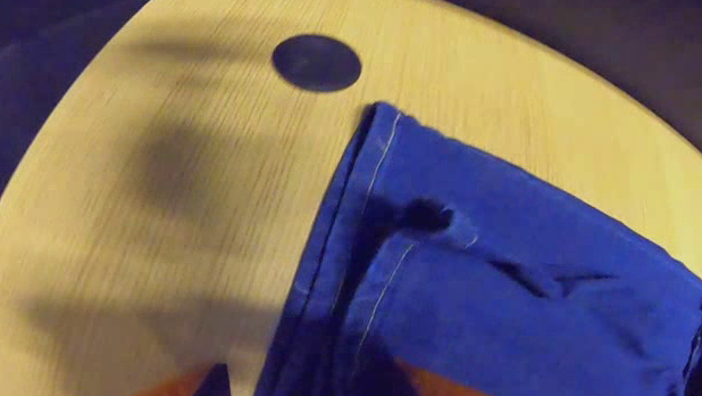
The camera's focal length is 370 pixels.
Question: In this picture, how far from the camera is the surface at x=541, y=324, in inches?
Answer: 6.3 inches.

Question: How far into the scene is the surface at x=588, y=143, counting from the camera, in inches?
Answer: 8.6 inches.

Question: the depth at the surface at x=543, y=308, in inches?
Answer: 6.4 inches.

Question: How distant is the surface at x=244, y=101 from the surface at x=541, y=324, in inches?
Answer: 7.8 inches.

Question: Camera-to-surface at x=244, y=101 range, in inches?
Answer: 6.6 inches.

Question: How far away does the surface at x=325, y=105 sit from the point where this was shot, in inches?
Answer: 7.0 inches.

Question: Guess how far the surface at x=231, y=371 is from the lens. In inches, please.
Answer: 5.2 inches.

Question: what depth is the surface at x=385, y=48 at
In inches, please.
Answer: 7.8 inches.

